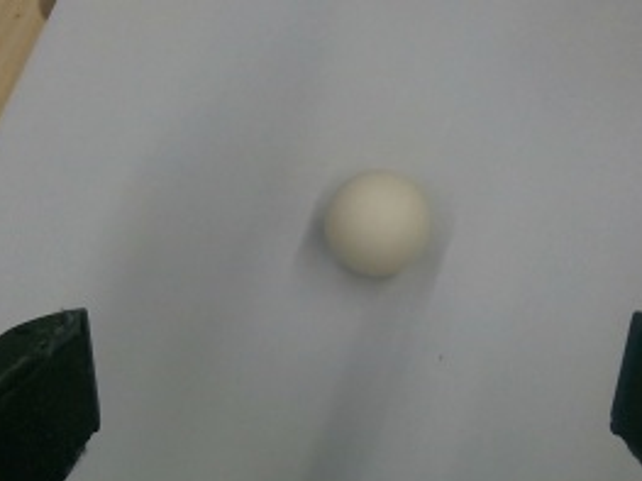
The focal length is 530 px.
**Question:** For my lab report, what is the width of the white ball? Tell me briefly.
**Answer:** Best guess: 3.9 centimeters.

**Question:** Checking: how far is the white ball from my camera right now? Tell me briefly.
**Answer:** Roughly 19.3 centimeters from the viewpoint.

